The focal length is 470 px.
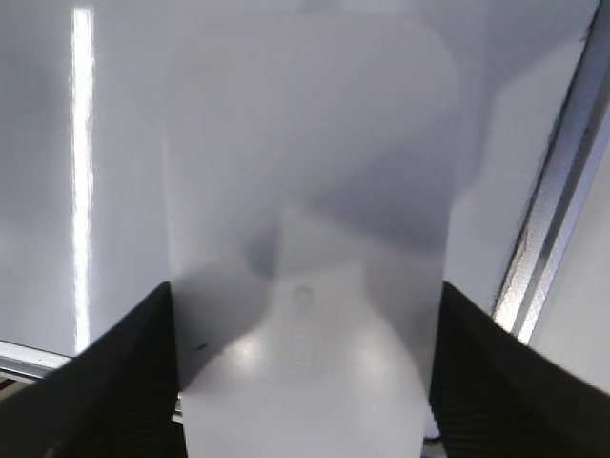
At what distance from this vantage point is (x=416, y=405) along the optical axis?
11.5cm

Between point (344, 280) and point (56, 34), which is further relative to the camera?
point (56, 34)

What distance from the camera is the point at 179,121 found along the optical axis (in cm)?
9.5

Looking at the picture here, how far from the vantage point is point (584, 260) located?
20.1cm

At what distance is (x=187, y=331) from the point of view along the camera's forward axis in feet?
0.355

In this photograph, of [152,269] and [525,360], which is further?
[152,269]

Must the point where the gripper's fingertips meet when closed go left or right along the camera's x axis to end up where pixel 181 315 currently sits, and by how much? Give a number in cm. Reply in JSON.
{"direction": "left", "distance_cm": 2.7}

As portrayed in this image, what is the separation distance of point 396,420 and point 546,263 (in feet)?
0.365

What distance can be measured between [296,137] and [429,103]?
27 mm

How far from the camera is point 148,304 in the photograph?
4.02 inches

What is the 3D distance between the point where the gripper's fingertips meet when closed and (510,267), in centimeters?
11.4

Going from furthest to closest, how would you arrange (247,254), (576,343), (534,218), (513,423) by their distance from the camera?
(576,343)
(534,218)
(247,254)
(513,423)

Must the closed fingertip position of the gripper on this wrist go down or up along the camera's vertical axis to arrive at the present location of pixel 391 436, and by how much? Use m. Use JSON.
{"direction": "down", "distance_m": 0.031}

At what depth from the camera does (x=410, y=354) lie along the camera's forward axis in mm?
110

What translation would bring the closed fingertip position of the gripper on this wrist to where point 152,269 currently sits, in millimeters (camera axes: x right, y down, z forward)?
(-73, 2, 104)

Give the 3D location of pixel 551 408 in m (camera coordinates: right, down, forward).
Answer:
(0.034, 0.028, 0.066)

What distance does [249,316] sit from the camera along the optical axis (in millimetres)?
106

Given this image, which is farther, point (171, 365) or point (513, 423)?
point (171, 365)

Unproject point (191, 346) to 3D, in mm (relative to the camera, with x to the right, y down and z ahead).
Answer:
(-27, 32, 110)

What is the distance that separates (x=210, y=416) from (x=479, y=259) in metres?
0.129

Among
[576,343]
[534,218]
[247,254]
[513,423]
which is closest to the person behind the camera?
[513,423]

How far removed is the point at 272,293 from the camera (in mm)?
103

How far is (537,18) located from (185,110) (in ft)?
0.434

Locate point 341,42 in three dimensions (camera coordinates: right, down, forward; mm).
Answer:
(7, -33, 91)

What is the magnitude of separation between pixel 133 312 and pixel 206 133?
41mm

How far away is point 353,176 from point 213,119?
31 mm

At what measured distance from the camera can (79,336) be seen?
24.6 cm
